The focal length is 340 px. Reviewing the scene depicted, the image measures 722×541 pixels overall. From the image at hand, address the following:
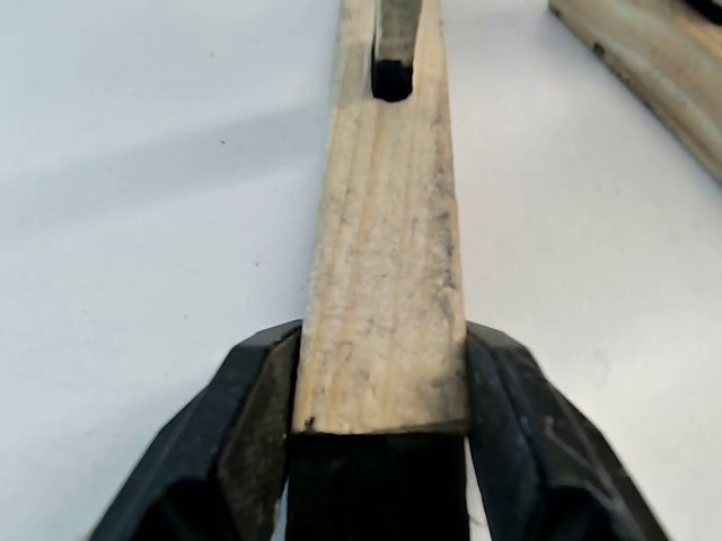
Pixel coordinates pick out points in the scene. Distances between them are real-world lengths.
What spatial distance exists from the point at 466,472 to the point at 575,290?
0.067 meters

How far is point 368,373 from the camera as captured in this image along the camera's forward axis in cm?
7.8

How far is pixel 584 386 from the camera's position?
3.78 inches

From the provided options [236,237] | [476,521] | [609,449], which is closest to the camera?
[609,449]

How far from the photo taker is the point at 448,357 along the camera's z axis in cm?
8.0

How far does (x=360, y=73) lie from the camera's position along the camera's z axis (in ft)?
0.393

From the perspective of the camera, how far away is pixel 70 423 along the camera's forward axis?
0.086 meters

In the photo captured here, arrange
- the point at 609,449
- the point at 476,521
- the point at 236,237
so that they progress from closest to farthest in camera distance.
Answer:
the point at 609,449
the point at 476,521
the point at 236,237

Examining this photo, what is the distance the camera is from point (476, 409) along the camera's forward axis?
0.074 meters

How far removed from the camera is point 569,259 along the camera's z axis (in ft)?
0.367

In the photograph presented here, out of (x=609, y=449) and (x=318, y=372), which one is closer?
(x=609, y=449)

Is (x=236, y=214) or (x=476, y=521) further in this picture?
(x=236, y=214)

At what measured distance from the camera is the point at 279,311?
0.336 ft

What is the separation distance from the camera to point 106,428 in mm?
87

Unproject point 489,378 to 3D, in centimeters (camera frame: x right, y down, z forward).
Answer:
(2.4, 1.7, 6.9)

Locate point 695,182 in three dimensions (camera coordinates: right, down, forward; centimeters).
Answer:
(12.7, -4.5, 13.3)

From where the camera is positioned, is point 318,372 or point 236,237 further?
point 236,237

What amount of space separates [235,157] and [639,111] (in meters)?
0.168

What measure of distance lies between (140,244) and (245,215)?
32 mm

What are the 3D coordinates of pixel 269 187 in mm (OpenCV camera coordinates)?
(-35, -37, 117)

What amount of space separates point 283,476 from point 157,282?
2.68 inches

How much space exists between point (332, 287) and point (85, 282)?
75 millimetres

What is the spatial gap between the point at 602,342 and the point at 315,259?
0.087 m
